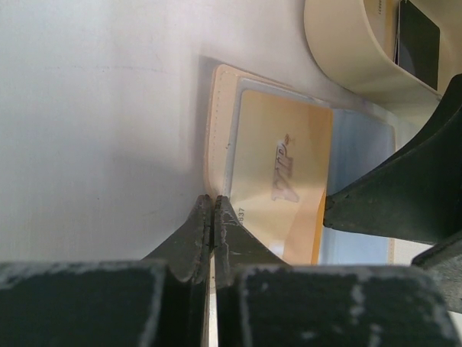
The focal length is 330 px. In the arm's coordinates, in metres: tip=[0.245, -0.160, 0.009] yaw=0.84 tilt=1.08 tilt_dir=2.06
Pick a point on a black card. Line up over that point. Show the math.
Black card: pixel (418, 34)
Where the gripper would land: (205, 203)
Gap right in the image ≈ 0.188 m
Gap up in the image ≈ 0.131 m
Image right, in the arm's axes = (cos(yaw), sin(yaw)) = (cos(0.84), sin(0.84)) = (0.667, 0.745)
Image up, in the arm's axes = (-sin(yaw), cos(yaw)) = (-0.745, 0.667)
Move = gap right · image right + gap up · image up = 0.188 · (0.667, 0.745) + 0.131 · (-0.745, 0.667) = (0.028, 0.227) m
New position = tip + move = (0.245, -0.160) + (0.028, 0.227) = (0.273, 0.067) m
Length of the move = √(0.028² + 0.227²) = 0.229 m
Lined up to begin with (within 0.02 m)? 0.229 ≥ 0.02, so no
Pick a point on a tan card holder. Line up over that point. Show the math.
Tan card holder: pixel (221, 126)
Where the gripper would land: (205, 203)
Gap right in the image ≈ 0.003 m
Gap up in the image ≈ 0.036 m
Image right, in the arm's axes = (cos(yaw), sin(yaw)) = (cos(0.84), sin(0.84)) = (0.667, 0.745)
Image up, in the arm's axes = (-sin(yaw), cos(yaw)) = (-0.745, 0.667)
Move = gap right · image right + gap up · image up = 0.003 · (0.667, 0.745) + 0.036 · (-0.745, 0.667) = (-0.025, 0.026) m
New position = tip + move = (0.245, -0.160) + (-0.025, 0.026) = (0.220, -0.134) m
Length of the move = √((-0.025)² + 0.026²) = 0.036 m
Lined up to begin with (within 0.02 m)? 0.036 ≥ 0.02, so no
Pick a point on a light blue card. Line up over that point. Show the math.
Light blue card: pixel (362, 152)
Where the gripper would land: (205, 203)
Gap right in the image ≈ 0.110 m
Gap up in the image ≈ 0.032 m
Image right, in the arm's axes = (cos(yaw), sin(yaw)) = (cos(0.84), sin(0.84)) = (0.667, 0.745)
Image up, in the arm's axes = (-sin(yaw), cos(yaw)) = (-0.745, 0.667)
Move = gap right · image right + gap up · image up = 0.110 · (0.667, 0.745) + 0.032 · (-0.745, 0.667) = (0.050, 0.103) m
New position = tip + move = (0.245, -0.160) + (0.050, 0.103) = (0.295, -0.057) m
Length of the move = √(0.050² + 0.103²) = 0.114 m
Lined up to begin with (within 0.02 m)? 0.114 ≥ 0.02, so no
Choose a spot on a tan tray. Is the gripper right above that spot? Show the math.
Tan tray: pixel (350, 72)
Where the gripper would land: (205, 203)
Gap right in the image ≈ 0.088 m
Gap up in the image ≈ 0.076 m
Image right, in the arm's axes = (cos(yaw), sin(yaw)) = (cos(0.84), sin(0.84)) = (0.667, 0.745)
Image up, in the arm's axes = (-sin(yaw), cos(yaw)) = (-0.745, 0.667)
Move = gap right · image right + gap up · image up = 0.088 · (0.667, 0.745) + 0.076 · (-0.745, 0.667) = (0.002, 0.116) m
New position = tip + move = (0.245, -0.160) + (0.002, 0.116) = (0.247, -0.044) m
Length of the move = √(0.002² + 0.116²) = 0.116 m
Lined up (within 0.02 m)? 0.116 ≥ 0.02, so no
